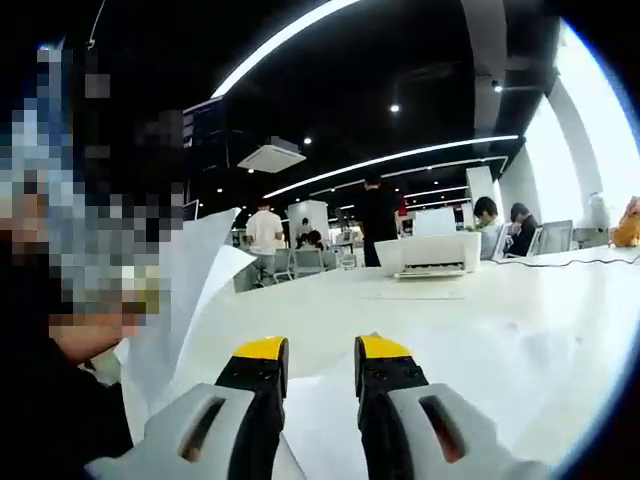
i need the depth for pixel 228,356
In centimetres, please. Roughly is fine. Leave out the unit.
26
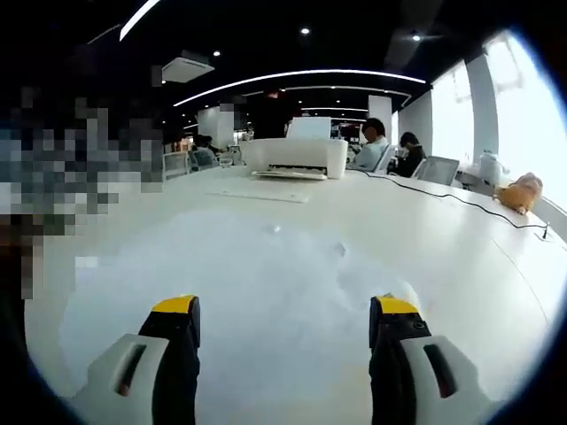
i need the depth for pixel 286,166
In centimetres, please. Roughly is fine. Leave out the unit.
73
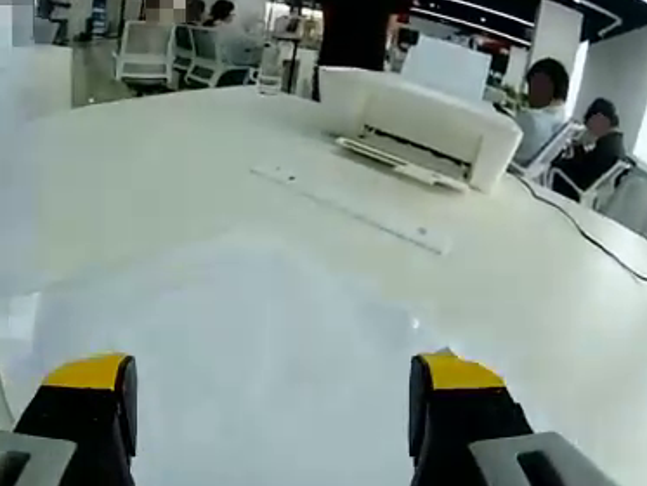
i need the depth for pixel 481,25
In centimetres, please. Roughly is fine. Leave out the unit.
464
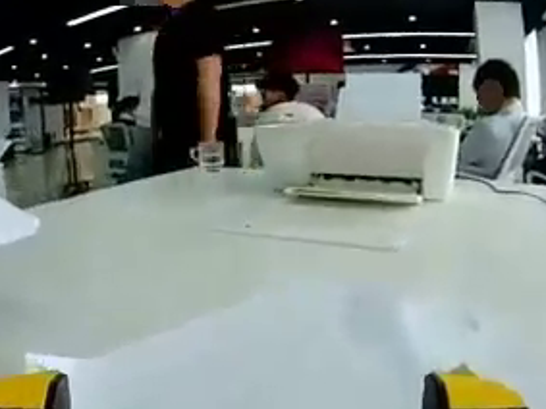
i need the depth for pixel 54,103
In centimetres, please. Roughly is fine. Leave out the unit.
471
